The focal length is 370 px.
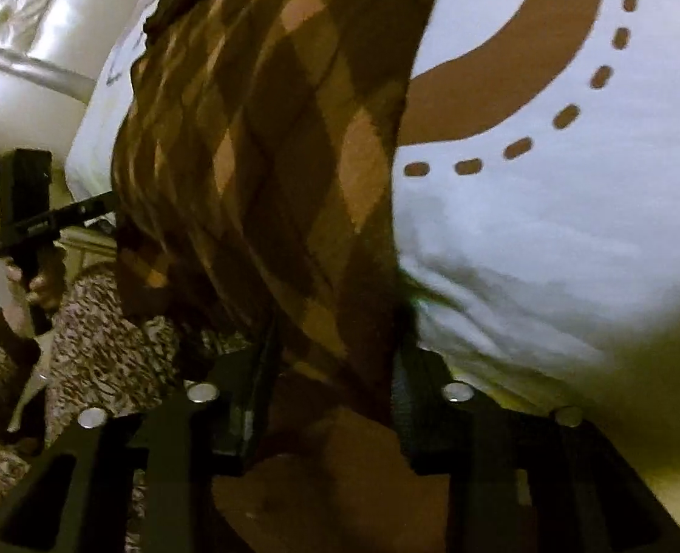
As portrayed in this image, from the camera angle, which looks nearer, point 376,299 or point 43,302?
point 376,299

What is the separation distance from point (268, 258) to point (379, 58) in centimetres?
7.4

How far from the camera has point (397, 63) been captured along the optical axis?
89 mm

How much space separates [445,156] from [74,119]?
3.413ft

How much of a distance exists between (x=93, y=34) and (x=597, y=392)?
1170mm

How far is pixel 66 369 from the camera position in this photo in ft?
0.921

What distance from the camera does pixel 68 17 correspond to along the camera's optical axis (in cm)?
62.9

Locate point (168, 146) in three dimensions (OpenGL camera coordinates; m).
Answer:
(-0.100, 0.073, -0.191)

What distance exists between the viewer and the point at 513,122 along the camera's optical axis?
0.219ft

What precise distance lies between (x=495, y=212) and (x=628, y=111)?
0.116 feet

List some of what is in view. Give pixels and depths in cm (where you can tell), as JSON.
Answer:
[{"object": "padded silver headboard", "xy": [28, 19]}, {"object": "sheet", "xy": [605, 201], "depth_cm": 5.4}, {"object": "sweater", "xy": [283, 79], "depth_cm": 11.7}]

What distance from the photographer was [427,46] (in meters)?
0.084

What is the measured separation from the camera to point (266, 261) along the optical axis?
0.414 ft

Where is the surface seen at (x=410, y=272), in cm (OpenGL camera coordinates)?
(1.7, 0.1, -9.3)

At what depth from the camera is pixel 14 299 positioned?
306 millimetres

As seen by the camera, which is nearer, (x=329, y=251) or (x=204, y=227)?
(x=329, y=251)

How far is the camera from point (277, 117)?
11.8 cm

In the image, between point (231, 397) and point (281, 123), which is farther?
point (281, 123)
